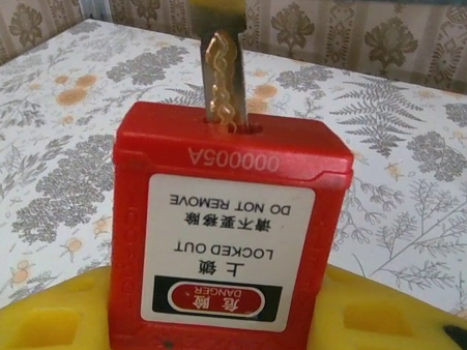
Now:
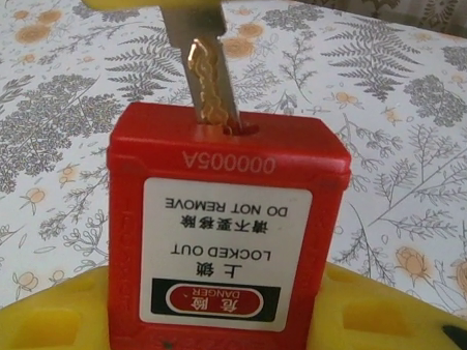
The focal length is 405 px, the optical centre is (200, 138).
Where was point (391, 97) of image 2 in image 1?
[395, 153]
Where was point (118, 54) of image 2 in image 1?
hidden
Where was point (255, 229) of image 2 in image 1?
moved
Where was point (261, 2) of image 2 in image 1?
[276, 62]
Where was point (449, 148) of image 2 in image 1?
[449, 202]
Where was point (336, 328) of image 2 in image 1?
on the gripper
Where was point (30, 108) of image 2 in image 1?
[69, 165]
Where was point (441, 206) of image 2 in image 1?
[439, 257]
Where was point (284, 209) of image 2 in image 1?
moved
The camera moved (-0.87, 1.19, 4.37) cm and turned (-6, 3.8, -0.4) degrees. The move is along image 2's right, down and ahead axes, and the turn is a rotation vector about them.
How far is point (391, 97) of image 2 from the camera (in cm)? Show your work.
In image 1: (395, 153)
Lens distortion: small
Without the rotation = (395, 153) rotated by (6, -3.8, 0.4) degrees = (363, 112)
Shift in x = 363 − 391 = -28 px
Pixels from centre = 363 − 200 = 163 px
Depth = (focal length × move right − pixels from centre × move ahead) / shift = (405 × (-0.87) − 163 × 4.37) / (-28) = (-352.35 − 712.31) / (-28) = -1064.66 / (-28) = 38.0 cm
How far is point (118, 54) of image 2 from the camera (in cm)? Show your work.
In image 1: hidden, so can't triangulate
Depth by eye ≈ 43.8 cm
